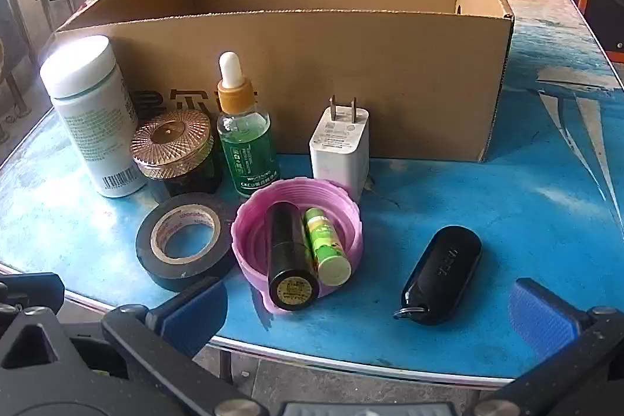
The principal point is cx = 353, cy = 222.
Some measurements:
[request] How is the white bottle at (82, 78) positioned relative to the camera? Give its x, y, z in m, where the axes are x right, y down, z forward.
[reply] (-0.173, -0.061, 0.223)
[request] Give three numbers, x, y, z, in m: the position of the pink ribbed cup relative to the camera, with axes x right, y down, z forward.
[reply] (-0.037, 0.009, 0.270)
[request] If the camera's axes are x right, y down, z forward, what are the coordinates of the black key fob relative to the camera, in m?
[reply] (0.036, 0.059, 0.231)
